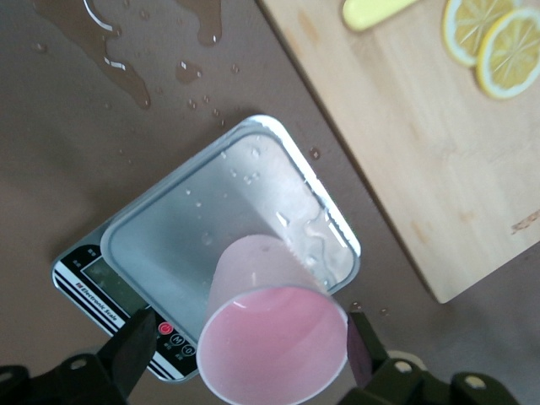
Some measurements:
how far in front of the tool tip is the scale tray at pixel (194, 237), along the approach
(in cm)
Approx. 6.4 cm.
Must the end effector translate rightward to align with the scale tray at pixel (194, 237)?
no
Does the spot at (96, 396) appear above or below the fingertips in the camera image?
The spot at (96, 396) appears below the fingertips in the camera image.
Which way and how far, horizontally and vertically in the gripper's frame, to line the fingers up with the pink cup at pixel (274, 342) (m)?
Move the gripper 0.011 m to the right and 0.023 m down.
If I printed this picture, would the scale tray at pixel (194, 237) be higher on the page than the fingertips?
Yes.
